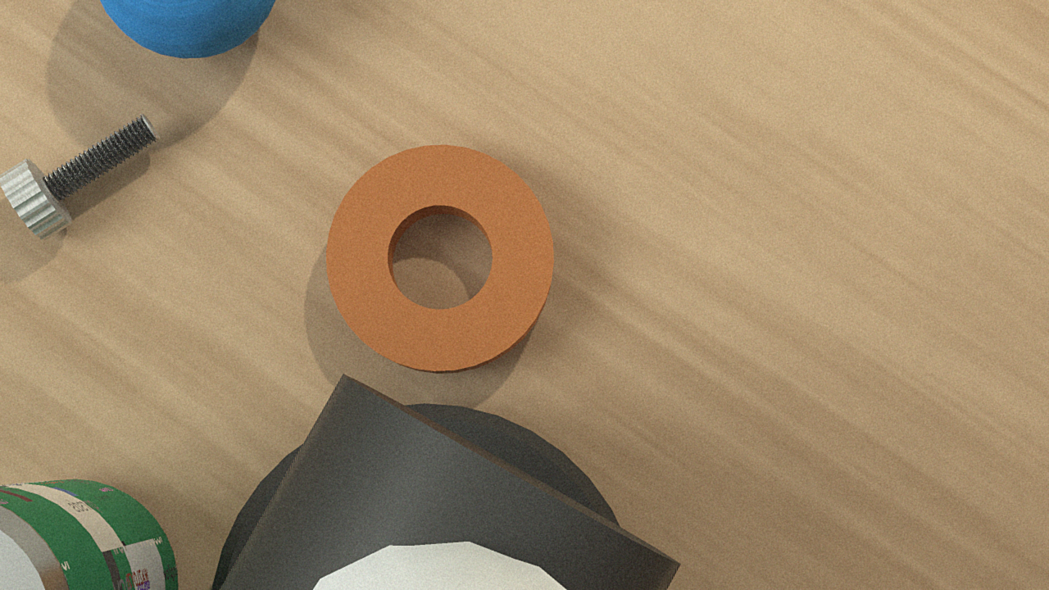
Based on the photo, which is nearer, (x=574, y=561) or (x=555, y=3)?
(x=574, y=561)

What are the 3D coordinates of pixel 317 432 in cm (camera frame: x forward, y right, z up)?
(37.9, -4.9, -3.3)

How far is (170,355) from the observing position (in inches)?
19.66

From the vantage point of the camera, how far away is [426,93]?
50.7 centimetres

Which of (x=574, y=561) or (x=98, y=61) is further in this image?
(x=98, y=61)

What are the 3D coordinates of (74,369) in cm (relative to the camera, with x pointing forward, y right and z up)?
(49.9, -14.2, -2.3)

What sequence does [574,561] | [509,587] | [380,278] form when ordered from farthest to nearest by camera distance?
[380,278]
[574,561]
[509,587]

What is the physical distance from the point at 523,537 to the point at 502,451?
11.6 centimetres

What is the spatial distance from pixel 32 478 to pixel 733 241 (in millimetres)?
232

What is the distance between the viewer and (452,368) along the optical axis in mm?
480

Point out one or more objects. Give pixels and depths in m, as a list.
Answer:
- bolt (51,189): 0.488 m

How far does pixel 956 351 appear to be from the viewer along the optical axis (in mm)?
499

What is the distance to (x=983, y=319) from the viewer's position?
0.500m

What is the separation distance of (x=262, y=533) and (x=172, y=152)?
17.4 cm

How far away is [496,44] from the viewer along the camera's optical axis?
50.8 cm

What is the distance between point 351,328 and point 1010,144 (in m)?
0.217

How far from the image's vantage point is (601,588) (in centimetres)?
35.6

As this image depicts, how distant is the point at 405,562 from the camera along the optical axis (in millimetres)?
332
